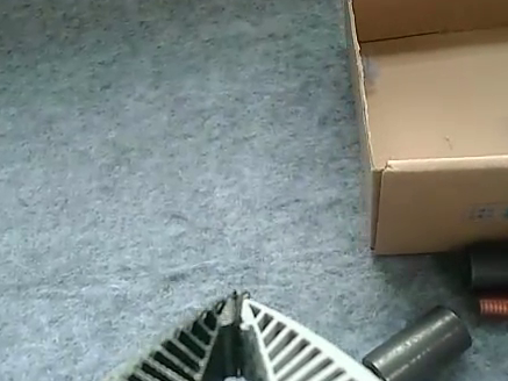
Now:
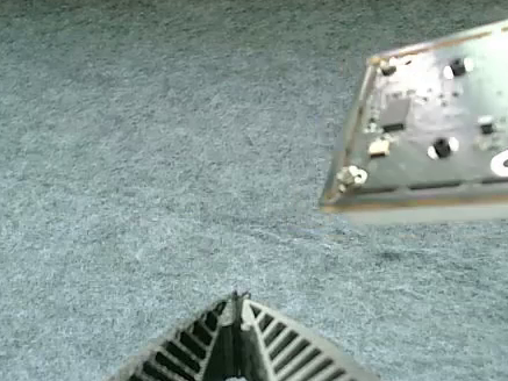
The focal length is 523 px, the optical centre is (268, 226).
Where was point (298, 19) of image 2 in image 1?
[56, 68]
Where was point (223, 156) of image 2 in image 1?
out of view
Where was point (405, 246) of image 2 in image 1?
[189, 265]
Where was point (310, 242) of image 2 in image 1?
[99, 287]
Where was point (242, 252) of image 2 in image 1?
[30, 319]
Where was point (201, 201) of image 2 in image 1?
out of view
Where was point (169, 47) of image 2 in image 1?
out of view
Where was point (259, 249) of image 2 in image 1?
[48, 310]
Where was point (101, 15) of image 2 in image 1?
out of view
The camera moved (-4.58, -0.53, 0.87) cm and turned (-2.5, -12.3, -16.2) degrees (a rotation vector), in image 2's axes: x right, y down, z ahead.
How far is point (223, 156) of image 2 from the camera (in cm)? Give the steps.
Same point in image 1: out of view, so can't triangulate
Depth ≈ 27.6 cm
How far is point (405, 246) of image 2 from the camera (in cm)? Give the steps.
Same point in image 1: (189, 265)
Lens distortion: small
Without the rotation = (189, 265) rotated by (2.5, 12.3, 16.2) degrees = (296, 234)
Parallax in x = 296 − 405 = -109 px
Pixels from centre = 296 − 268 = 28 px
Depth = (focal length × move right − pixels from centre × move ahead) ÷ parallax = (523 × (-4.58) − 28 × 0.87) ÷ (-109) = (-2395.34 − 24.36) ÷ (-109) = -2419.7 ÷ (-109) = 22.2 cm
